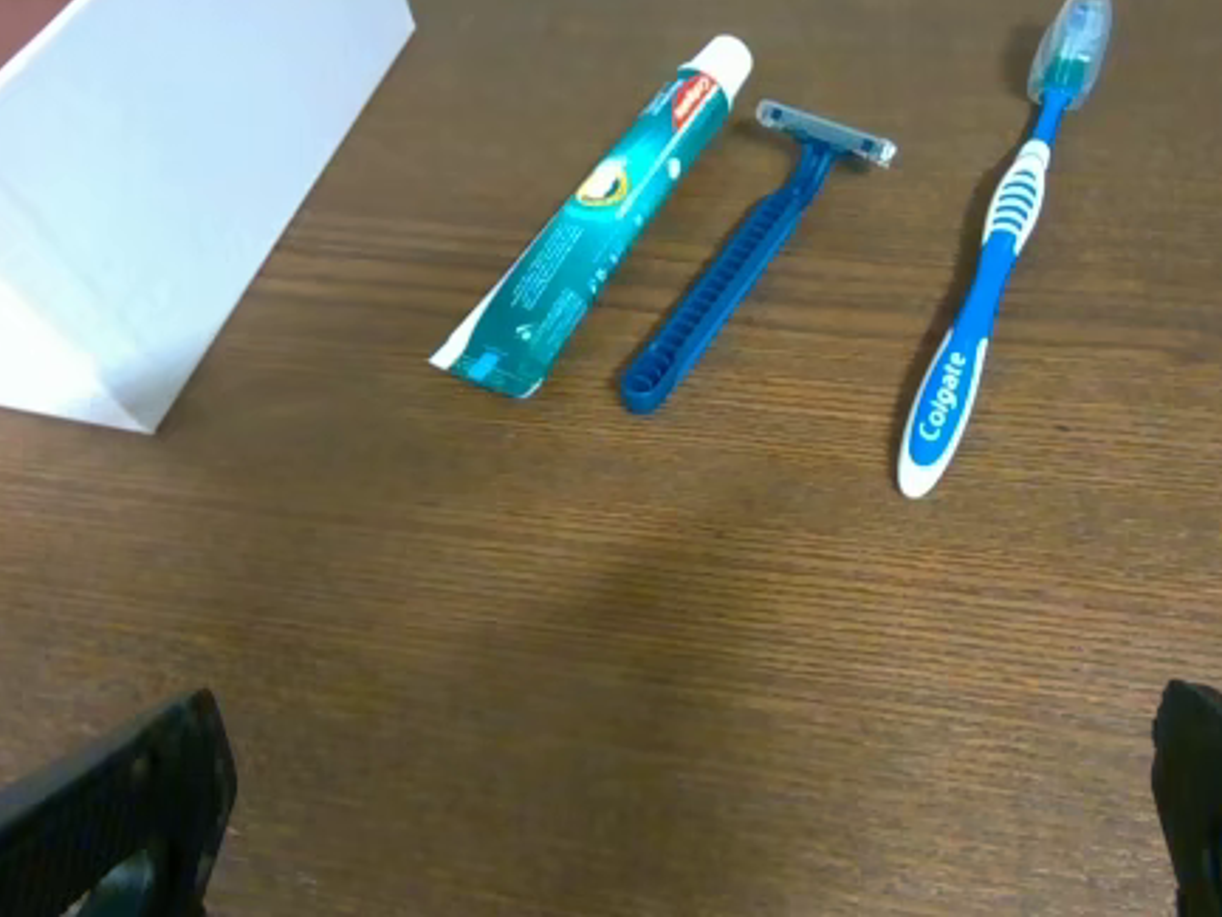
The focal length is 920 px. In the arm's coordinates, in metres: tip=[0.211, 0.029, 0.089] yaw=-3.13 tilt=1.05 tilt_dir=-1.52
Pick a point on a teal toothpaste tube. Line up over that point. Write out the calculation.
Teal toothpaste tube: pixel (503, 342)
Spot straight below the gripper: (703, 889)
Offset right in the image ~ -0.052 m
Offset up in the image ~ 0.131 m
Image right, in the arm's axes = (cos(yaw), sin(yaw)) = (cos(-3.13), sin(-3.13)) = (-1.000, -0.012)
Image up, in the arm's axes = (-sin(yaw), cos(yaw)) = (0.012, -1.000)
Move = offset right * image right + offset up * image up = -0.052 * (-1.000, -0.012) + 0.131 * (0.012, -1.000) = (0.054, -0.130) m
Goal = tip + move = (0.211, 0.029) + (0.054, -0.130) = (0.265, -0.101) m
Length of the move = sqrt(0.054**2 + (-0.130)**2) = 0.141 m
Lined up to begin with (within 0.02 m)? 0.141 >= 0.02, so no
